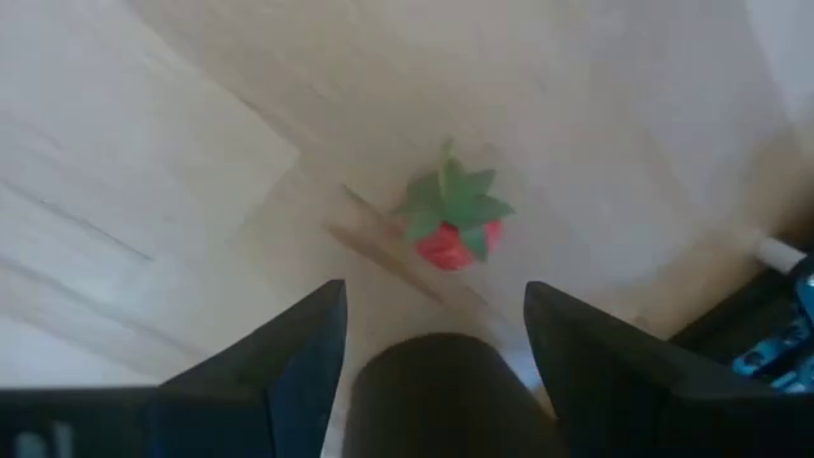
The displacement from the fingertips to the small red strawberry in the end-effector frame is 0.5 cm right, 1.1 cm up and 4.2 cm forward.
